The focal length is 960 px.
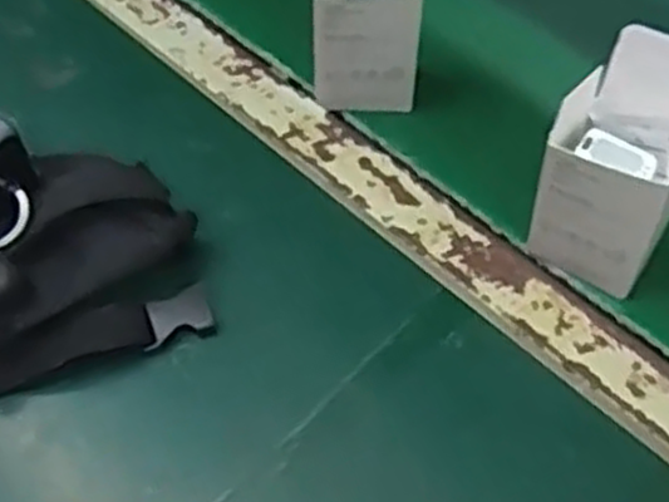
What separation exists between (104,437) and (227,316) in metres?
0.088

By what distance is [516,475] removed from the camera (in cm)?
49.4

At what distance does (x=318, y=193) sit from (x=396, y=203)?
4.6 cm

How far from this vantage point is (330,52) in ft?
1.873

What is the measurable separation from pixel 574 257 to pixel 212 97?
0.797 ft

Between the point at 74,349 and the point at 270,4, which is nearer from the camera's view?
the point at 74,349

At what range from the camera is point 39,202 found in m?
0.551

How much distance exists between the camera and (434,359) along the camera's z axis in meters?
0.515

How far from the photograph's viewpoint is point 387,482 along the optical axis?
0.491 metres

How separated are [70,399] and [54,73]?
0.717ft

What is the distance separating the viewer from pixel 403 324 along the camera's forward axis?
52.3 cm

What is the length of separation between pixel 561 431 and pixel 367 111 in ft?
0.774

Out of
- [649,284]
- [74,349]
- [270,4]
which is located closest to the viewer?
[74,349]

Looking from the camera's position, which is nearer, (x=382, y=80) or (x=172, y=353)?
(x=172, y=353)

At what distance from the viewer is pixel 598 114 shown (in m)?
0.488

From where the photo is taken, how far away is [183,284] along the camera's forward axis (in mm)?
524

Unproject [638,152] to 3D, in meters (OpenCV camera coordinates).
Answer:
(0.152, -0.050, 0.478)

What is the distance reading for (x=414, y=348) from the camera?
20.37 inches

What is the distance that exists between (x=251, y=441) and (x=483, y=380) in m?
0.125

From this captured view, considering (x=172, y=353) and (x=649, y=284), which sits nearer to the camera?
(x=172, y=353)

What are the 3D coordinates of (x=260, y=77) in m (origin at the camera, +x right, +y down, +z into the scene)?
(-0.048, -0.112, 0.616)

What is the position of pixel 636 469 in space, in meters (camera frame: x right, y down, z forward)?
(0.151, 0.109, 0.487)

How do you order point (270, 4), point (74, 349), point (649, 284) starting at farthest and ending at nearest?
point (270, 4)
point (649, 284)
point (74, 349)
